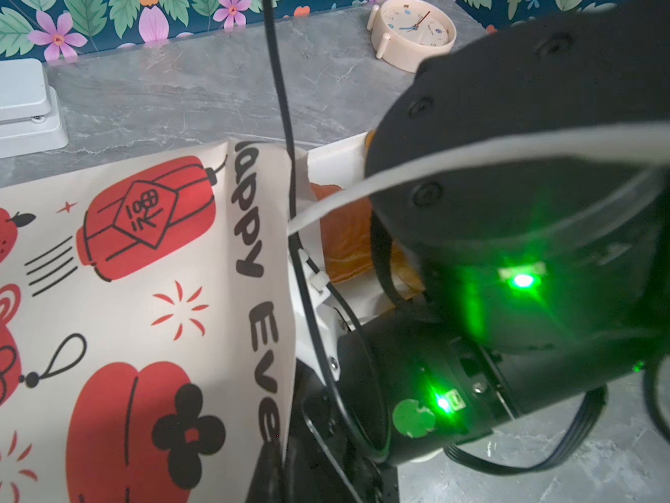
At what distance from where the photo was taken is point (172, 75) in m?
0.429

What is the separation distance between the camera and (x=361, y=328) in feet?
0.476

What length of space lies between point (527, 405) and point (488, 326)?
4.3cm

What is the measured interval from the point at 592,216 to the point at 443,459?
0.288m

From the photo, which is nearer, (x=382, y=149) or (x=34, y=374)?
(x=382, y=149)

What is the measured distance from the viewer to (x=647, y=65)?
0.210ft

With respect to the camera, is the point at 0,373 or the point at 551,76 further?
the point at 0,373

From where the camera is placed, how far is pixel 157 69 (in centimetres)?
42.7

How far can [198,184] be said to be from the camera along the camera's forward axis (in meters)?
0.156

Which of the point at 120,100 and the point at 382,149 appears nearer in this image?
the point at 382,149

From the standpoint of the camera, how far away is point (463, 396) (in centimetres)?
12.4

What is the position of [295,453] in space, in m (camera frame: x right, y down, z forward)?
(-0.010, 0.047, 0.082)

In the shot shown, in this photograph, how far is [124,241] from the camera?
0.148 m

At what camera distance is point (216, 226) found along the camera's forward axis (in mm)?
141

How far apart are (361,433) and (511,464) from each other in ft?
0.840

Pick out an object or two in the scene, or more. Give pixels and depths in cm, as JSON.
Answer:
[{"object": "paper bag", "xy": [28, 327], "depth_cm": 13.8}]

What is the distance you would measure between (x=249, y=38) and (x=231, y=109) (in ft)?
0.493

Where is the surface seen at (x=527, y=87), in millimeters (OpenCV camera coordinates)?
(36, -29, 74)
